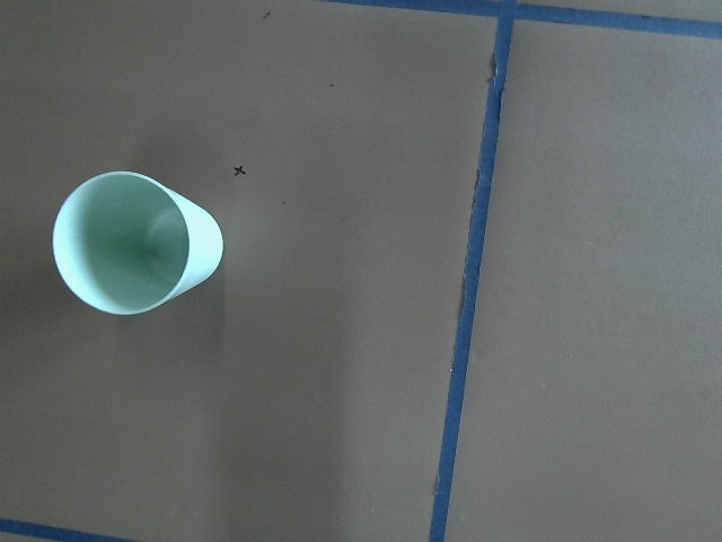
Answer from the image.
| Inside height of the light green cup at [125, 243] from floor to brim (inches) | 3.2 in |
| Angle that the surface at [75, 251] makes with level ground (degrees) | 79 deg |
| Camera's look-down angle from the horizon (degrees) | 86 deg |
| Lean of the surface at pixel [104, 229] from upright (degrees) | 3 deg |
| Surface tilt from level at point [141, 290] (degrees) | 86 deg |
